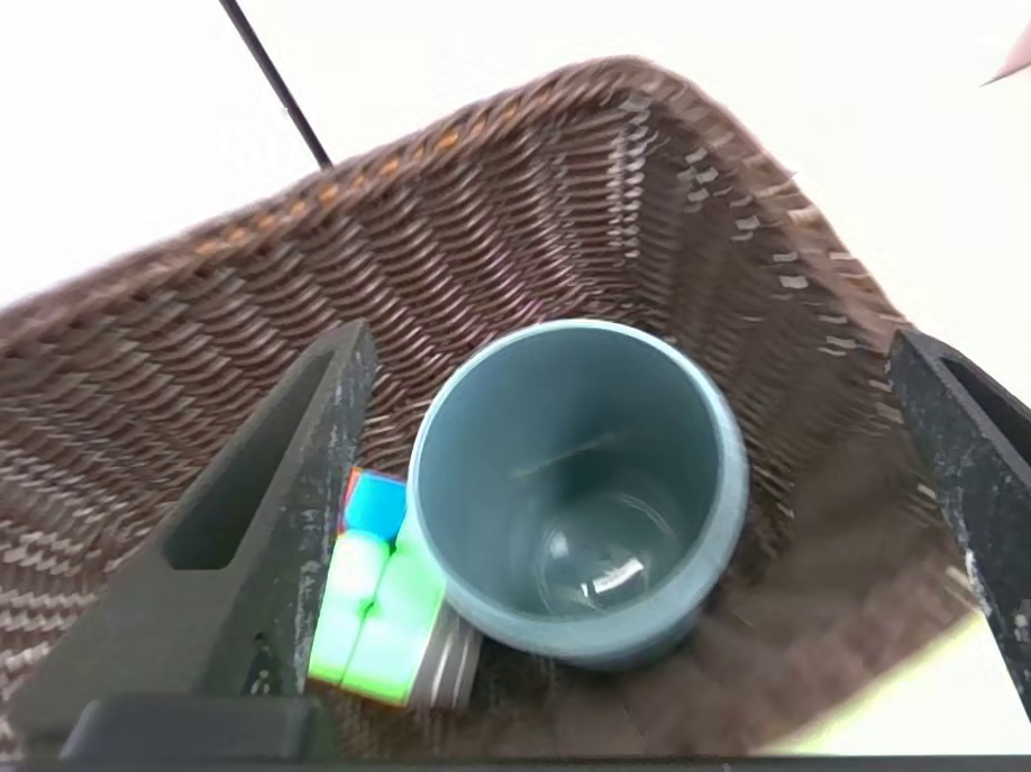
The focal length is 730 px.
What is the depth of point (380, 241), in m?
0.244
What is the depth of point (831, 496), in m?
0.221
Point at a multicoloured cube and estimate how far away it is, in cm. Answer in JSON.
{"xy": [368, 625], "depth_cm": 19.1}
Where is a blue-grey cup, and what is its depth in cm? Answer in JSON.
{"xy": [575, 490], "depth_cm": 25.2}
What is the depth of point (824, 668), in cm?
15.1
